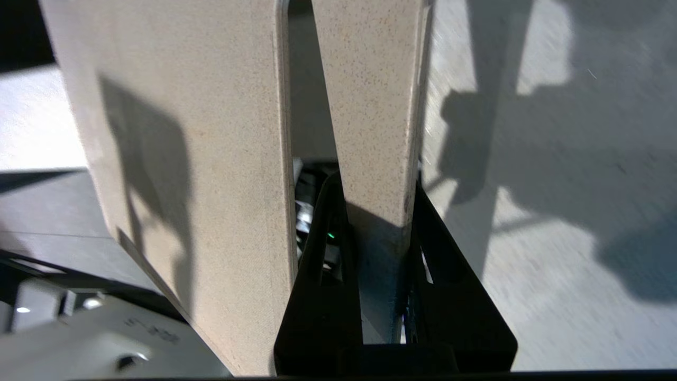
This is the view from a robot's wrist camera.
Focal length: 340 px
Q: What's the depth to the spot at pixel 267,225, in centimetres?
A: I'd estimate 14.1 centimetres.
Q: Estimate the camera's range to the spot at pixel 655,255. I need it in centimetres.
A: Approximately 21.5 centimetres.
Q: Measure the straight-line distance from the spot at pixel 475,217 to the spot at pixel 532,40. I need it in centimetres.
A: Somewhere around 11.9 centimetres.
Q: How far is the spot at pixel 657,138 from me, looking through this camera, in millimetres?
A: 199 millimetres or so.
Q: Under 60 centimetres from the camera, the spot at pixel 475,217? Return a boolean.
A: true
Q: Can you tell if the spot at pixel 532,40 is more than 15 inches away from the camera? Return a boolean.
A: false
